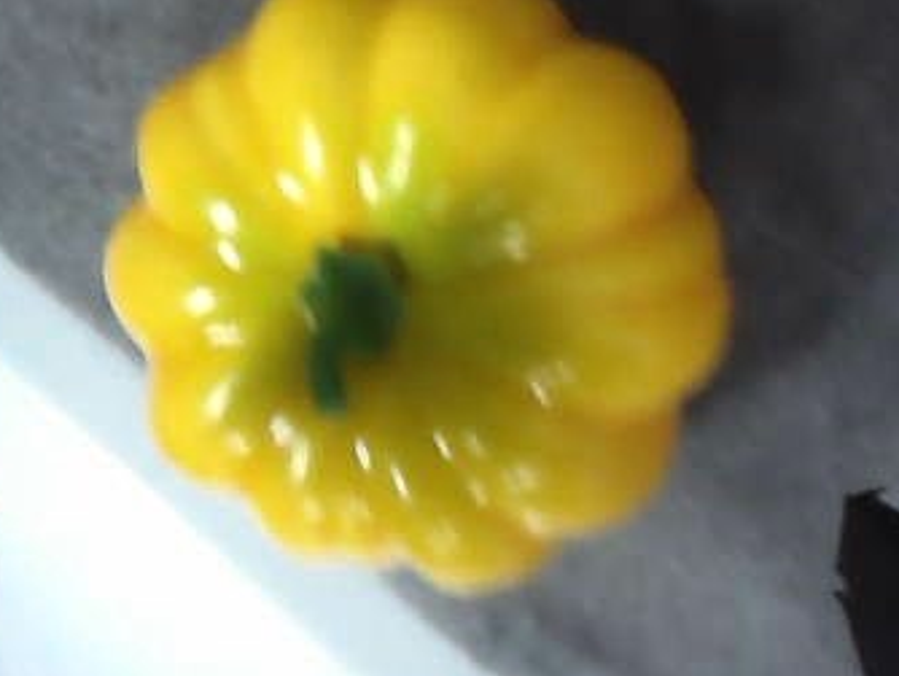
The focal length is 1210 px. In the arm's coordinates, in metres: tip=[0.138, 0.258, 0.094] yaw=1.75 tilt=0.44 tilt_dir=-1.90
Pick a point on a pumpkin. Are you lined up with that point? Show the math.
Pumpkin: at (426, 273)
Spot straight below the gripper: (475, 486)
Gap right in the image ≈ -0.007 m
Gap up in the image ≈ 0.025 m
Image right, in the arm's axes = (cos(yaw), sin(yaw)) = (cos(1.75), sin(1.75)) = (-0.178, 0.984)
Image up, in the arm's axes = (-sin(yaw), cos(yaw)) = (-0.984, -0.178)
Move = gap right × image right + gap up × image up = -0.007 × (-0.178, 0.984) + 0.025 × (-0.984, -0.178) = (-0.023, -0.011) m
New position = tip + move = (0.138, 0.258) + (-0.023, -0.011) = (0.115, 0.247) m
Distance to move = √((-0.023)² + (-0.011)²) = 0.025 m
Lined up (within 0.02 m)? 0.025 ≥ 0.02, so no
